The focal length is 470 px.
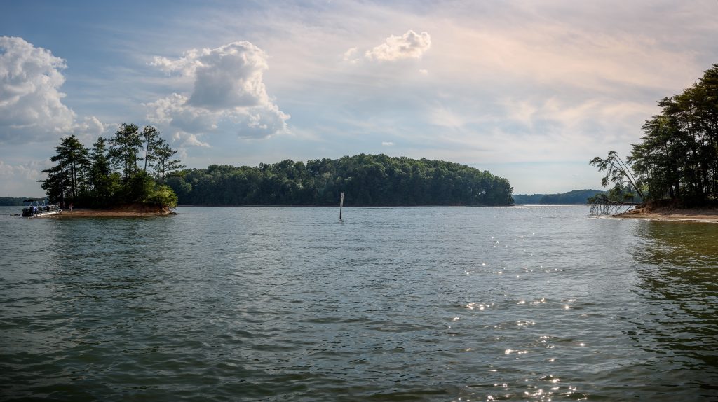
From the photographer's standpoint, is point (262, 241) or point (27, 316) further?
point (262, 241)

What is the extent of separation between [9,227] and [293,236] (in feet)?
130

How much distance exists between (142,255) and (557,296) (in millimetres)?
24610

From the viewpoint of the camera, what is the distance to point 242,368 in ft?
31.4

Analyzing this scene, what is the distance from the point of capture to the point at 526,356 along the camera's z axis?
10148mm

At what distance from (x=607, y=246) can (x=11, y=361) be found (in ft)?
119

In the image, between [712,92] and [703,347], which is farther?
[712,92]

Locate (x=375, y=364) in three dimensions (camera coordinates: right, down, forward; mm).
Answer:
(342, 3399, 9742)

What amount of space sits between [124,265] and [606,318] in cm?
2291

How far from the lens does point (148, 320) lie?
13.5 meters

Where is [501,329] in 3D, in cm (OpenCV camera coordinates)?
(376, 339, 1235)

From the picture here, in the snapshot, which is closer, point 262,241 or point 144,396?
point 144,396

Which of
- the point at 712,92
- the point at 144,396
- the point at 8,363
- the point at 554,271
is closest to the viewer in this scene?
the point at 144,396

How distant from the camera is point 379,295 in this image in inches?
667

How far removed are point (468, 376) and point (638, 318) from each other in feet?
24.4

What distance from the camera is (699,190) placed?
74.8 meters

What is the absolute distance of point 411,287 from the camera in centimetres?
1861

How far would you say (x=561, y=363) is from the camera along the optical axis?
9.61 metres

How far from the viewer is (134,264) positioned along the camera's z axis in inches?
1010

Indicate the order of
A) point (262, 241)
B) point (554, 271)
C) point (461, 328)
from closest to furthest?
point (461, 328) → point (554, 271) → point (262, 241)

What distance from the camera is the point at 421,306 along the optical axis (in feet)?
49.9

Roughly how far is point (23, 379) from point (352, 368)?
640cm

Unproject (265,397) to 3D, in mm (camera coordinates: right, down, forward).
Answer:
(-1635, 3435, 8195)
